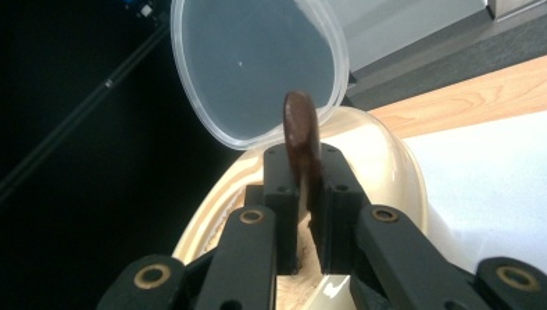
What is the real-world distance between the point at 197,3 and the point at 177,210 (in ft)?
3.804

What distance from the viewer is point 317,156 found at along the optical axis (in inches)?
3.40

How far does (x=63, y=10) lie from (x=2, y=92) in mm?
378

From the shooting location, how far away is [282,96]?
7.86 inches

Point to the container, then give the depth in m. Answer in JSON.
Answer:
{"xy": [388, 166], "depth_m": 0.144}

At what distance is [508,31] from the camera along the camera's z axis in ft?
4.350

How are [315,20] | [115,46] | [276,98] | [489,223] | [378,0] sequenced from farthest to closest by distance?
[378,0], [115,46], [489,223], [276,98], [315,20]

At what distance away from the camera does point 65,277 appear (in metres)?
1.013

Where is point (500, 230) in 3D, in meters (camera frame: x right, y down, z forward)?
(0.172, 0.057, 0.227)

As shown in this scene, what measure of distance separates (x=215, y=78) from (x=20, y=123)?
3.505ft

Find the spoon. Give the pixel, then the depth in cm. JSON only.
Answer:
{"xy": [301, 134], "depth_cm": 8.4}

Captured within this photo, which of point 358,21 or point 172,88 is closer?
point 172,88

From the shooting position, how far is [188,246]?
0.244 m

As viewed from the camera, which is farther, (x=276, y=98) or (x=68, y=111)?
(x=68, y=111)

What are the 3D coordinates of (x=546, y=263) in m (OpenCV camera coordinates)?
(0.177, 0.070, 0.197)

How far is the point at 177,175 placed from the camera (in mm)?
1279

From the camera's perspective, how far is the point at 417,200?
0.134m

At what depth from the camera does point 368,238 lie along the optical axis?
6.6cm

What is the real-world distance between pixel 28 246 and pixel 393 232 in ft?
4.044
